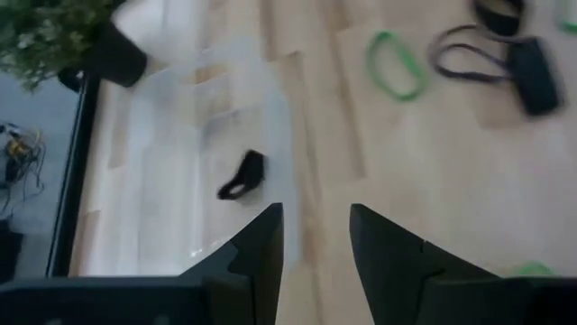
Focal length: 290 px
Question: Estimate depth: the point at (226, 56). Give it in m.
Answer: 0.364 m.

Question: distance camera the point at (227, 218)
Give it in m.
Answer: 0.292 m.

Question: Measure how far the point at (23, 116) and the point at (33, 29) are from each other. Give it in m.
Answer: 3.222 m.

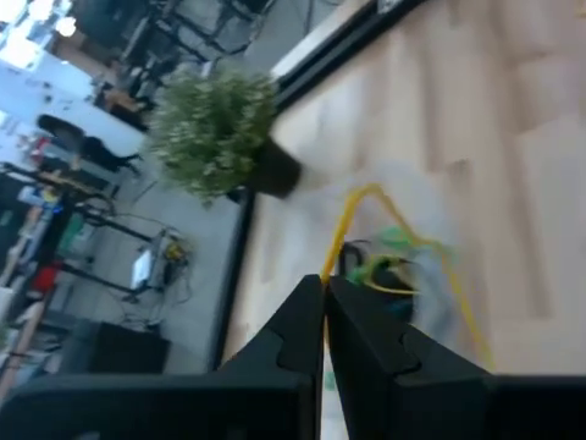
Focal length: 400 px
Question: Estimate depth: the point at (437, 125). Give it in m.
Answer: 0.408 m.

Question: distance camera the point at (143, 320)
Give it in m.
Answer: 3.112 m.

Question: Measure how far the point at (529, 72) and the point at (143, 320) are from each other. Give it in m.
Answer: 3.233 m.

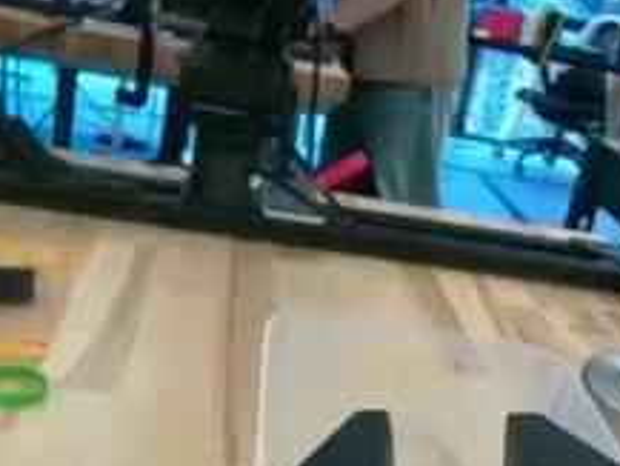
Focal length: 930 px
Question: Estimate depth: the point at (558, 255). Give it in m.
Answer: 0.812 m.

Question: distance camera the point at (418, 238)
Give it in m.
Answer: 0.790 m.

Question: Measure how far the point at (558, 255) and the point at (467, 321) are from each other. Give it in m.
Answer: 0.189 m.

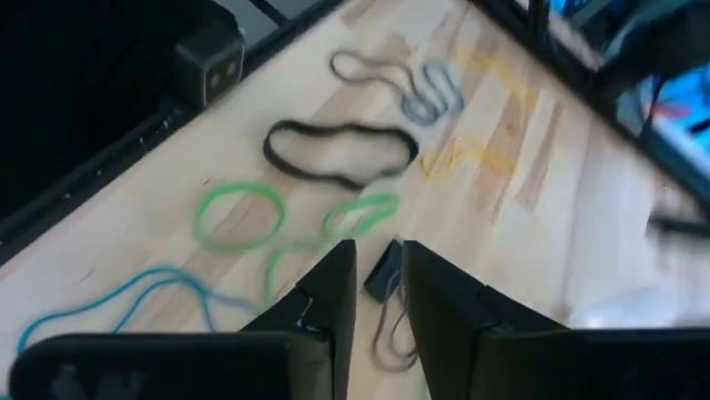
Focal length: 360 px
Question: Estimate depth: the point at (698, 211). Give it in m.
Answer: 0.580 m.

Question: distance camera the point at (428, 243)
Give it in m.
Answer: 0.325 m.

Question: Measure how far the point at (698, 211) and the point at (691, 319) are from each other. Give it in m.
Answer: 0.226 m.

